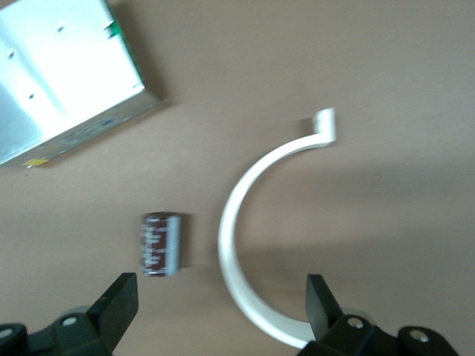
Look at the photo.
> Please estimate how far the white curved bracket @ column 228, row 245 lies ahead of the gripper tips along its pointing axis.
Approximately 2.2in.
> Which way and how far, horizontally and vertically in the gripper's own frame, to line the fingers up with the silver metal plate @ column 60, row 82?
It's 4.7in left and 5.1in up in the gripper's frame.
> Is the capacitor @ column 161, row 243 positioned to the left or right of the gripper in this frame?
Left, no doubt.
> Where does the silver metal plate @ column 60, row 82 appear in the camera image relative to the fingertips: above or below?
In the camera image, the silver metal plate @ column 60, row 82 is above the fingertips.
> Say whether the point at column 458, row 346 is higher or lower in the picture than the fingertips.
The point at column 458, row 346 is lower in the picture.
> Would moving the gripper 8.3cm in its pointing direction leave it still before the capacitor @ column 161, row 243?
nope
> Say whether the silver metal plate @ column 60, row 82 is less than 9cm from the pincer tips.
nope
